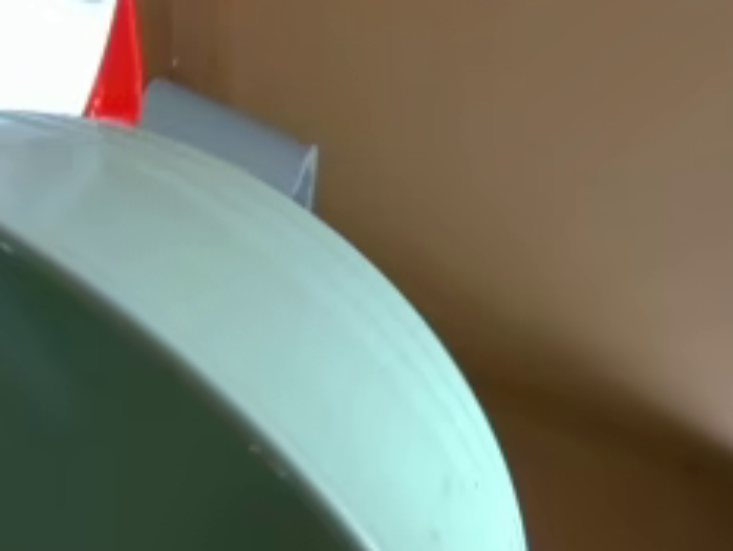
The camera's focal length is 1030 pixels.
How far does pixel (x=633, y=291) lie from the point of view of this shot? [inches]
Roughly 30.2 in.
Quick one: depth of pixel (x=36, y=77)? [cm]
Roughly 39.9 cm.
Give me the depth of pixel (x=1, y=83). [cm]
Roughly 37.5 cm.
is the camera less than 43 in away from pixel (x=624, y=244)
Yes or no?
Yes.
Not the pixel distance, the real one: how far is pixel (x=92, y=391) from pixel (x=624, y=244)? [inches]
Roughly 25.1 in.
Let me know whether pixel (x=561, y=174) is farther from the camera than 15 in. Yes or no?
Yes.
